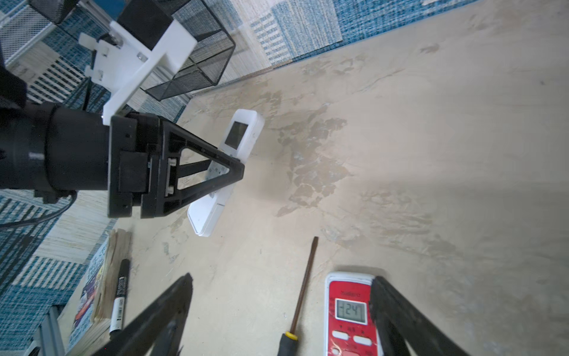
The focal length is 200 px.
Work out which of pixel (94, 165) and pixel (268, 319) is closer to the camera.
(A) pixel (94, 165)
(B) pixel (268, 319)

(A)

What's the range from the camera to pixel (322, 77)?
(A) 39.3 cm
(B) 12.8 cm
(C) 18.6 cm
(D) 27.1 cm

(A)

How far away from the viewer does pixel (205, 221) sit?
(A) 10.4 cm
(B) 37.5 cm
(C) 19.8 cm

(C)

